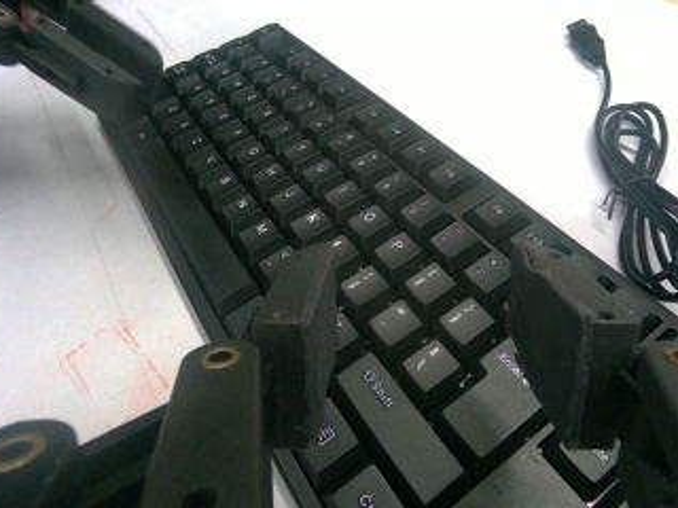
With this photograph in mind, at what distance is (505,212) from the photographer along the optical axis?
17.1 cm

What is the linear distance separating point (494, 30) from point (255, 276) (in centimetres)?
24.3

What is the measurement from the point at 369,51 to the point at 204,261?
19.6cm

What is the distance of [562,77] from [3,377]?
31.0 centimetres

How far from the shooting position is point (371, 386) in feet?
0.46

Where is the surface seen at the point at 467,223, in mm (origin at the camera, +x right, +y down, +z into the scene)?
(51, -12, 178)

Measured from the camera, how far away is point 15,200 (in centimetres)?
26.1

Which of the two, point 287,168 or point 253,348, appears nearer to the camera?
point 253,348

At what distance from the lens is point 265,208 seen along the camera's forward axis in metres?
0.20

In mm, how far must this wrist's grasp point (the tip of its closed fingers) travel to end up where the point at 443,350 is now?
42

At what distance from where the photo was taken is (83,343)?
0.20 metres

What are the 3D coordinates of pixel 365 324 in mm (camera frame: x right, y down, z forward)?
(9, 24, 158)

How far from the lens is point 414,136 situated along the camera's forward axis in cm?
21.1

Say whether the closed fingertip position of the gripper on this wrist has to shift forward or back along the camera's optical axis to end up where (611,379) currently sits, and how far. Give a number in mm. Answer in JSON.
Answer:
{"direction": "back", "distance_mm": 43}

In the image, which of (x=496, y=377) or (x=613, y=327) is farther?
(x=496, y=377)

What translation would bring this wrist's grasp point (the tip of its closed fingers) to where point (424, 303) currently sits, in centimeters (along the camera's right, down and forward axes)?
(1.0, 1.0, 4.3)

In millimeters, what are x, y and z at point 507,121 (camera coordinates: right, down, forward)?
(91, -72, 241)

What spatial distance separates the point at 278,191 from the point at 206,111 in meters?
0.08

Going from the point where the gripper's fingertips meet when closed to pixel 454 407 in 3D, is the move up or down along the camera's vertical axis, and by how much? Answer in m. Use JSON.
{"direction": "down", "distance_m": 0.038}

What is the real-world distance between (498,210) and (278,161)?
10.7 cm

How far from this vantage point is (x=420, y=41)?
1.000 ft

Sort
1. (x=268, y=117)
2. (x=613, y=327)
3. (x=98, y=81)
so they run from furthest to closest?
1. (x=268, y=117)
2. (x=98, y=81)
3. (x=613, y=327)

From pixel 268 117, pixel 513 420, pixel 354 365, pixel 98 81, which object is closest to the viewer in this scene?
pixel 513 420

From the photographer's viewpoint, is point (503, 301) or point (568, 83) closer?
point (503, 301)

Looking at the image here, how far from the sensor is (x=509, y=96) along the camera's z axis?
0.835 feet

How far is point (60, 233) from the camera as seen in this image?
0.782ft

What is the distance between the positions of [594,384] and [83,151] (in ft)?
0.96
